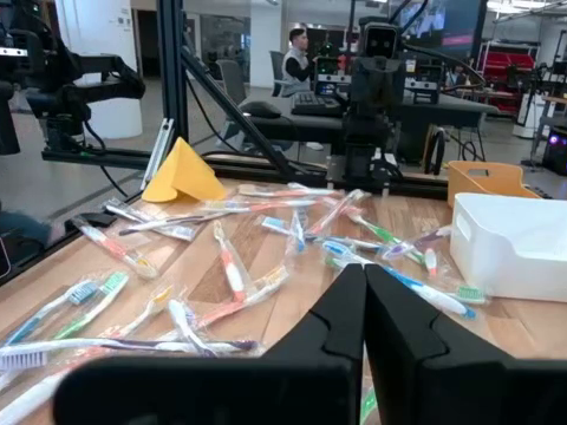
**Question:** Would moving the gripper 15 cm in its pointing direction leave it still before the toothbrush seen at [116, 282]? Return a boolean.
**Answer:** true

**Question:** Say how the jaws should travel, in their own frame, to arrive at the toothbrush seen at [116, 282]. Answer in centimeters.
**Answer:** 22.5 cm to the left, then 14.4 cm down, then 24.0 cm forward

